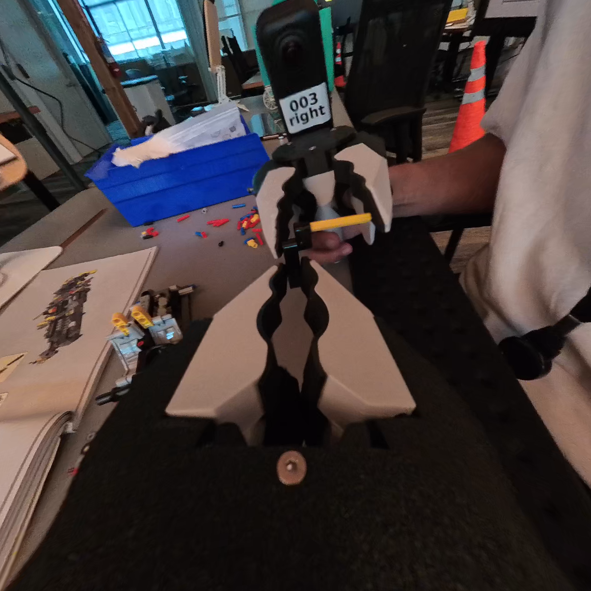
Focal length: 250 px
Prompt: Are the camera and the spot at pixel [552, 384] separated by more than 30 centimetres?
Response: no

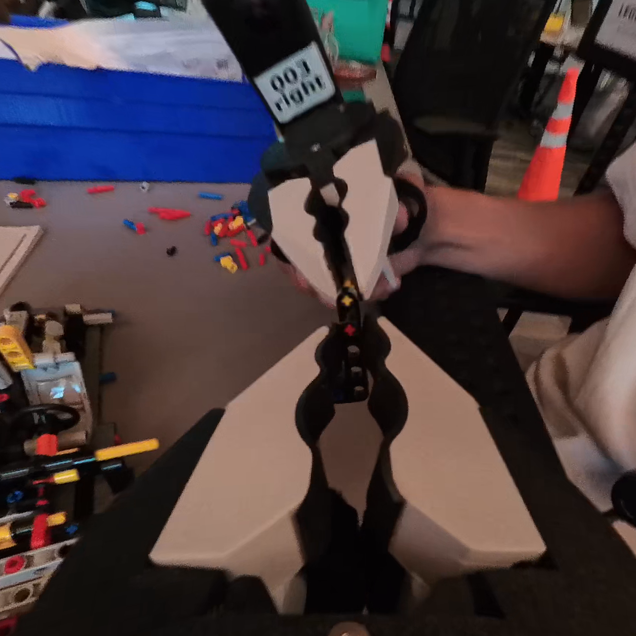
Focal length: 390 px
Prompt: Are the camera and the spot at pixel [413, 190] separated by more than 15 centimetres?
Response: yes

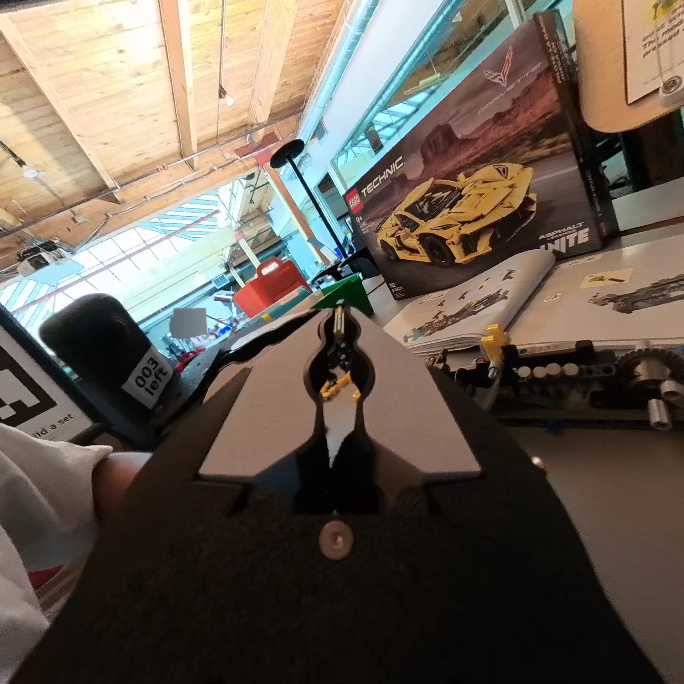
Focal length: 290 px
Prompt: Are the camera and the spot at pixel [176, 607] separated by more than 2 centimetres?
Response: yes

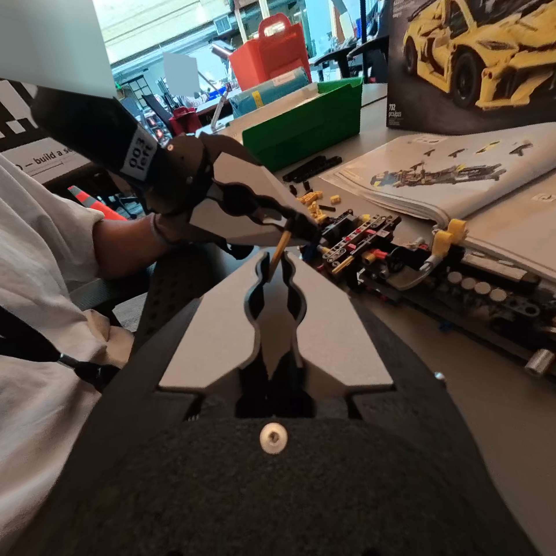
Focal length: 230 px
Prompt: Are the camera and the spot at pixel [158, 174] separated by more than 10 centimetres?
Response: yes

